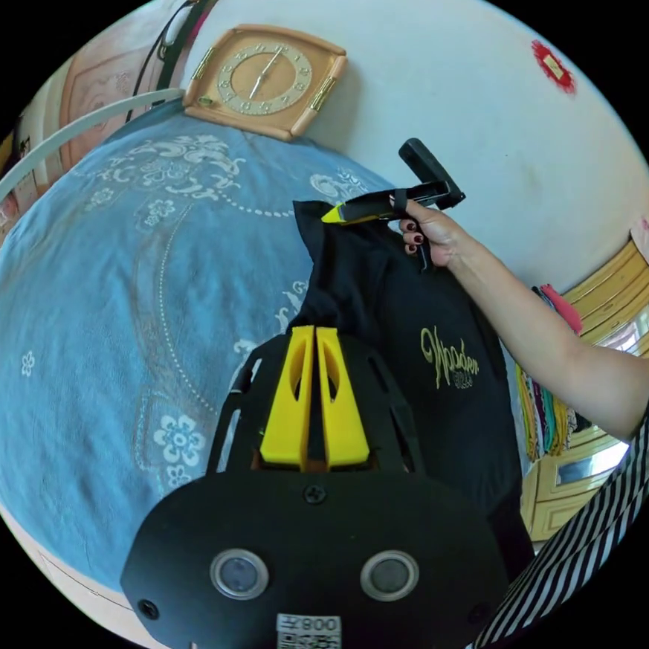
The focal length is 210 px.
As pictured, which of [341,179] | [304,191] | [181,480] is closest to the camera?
[181,480]

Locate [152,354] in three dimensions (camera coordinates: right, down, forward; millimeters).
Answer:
(-165, 27, 157)

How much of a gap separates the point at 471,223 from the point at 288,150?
38.10 inches

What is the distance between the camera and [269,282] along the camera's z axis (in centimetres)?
26.4

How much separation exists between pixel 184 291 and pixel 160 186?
240 millimetres

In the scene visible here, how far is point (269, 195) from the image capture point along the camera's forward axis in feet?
1.157

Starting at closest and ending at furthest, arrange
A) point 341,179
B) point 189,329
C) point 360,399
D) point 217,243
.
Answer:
point 360,399
point 189,329
point 217,243
point 341,179

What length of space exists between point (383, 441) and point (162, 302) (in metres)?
0.239

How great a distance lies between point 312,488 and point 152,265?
0.277 metres

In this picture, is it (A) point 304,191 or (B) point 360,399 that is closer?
(B) point 360,399

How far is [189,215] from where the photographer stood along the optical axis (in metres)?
0.251

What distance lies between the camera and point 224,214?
0.281 m

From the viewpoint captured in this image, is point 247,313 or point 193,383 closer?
point 193,383

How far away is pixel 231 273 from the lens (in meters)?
0.243

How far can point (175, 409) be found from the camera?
0.487 ft

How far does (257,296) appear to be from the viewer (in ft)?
0.808

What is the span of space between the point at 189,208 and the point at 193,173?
125 millimetres

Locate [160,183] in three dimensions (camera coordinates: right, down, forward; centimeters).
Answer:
(-28.3, -25.4, 24.8)

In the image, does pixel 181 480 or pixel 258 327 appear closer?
pixel 181 480

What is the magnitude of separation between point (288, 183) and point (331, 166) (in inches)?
10.46

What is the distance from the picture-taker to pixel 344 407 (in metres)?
0.075

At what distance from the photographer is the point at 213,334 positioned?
0.199m

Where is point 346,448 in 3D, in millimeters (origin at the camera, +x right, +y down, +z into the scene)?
(7, 41, 61)
